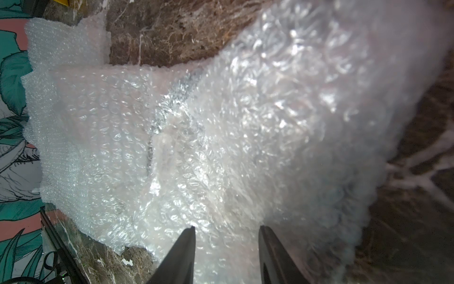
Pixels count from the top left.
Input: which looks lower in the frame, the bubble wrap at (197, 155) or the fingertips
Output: The fingertips are lower in the frame.
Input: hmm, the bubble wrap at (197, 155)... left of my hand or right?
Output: Looks like left.
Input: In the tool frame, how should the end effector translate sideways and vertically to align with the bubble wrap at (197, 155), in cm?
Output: You'd move 2.2 centimetres to the left and 2.6 centimetres up.
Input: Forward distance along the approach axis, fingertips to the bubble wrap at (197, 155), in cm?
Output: The bubble wrap at (197, 155): 4.5 centimetres.
